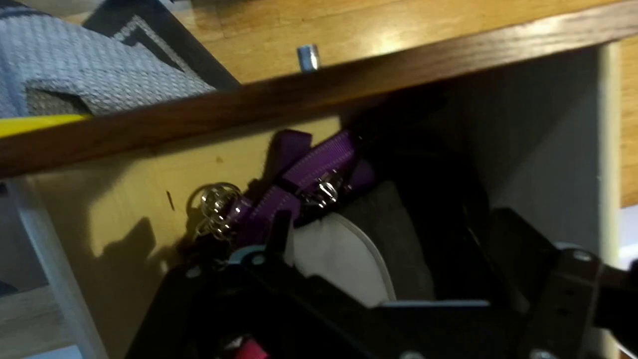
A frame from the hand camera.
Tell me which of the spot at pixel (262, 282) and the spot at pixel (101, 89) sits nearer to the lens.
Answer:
the spot at pixel (262, 282)
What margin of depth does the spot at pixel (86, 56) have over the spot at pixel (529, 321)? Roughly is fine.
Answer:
758 mm
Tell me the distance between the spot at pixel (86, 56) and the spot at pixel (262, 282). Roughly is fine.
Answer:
953 mm
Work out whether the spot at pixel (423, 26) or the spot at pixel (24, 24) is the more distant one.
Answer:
the spot at pixel (423, 26)
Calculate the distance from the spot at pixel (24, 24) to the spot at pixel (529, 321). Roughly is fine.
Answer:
1135 mm
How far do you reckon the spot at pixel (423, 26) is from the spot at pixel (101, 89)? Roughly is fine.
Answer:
873 mm
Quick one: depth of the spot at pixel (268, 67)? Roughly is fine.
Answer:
1062 mm
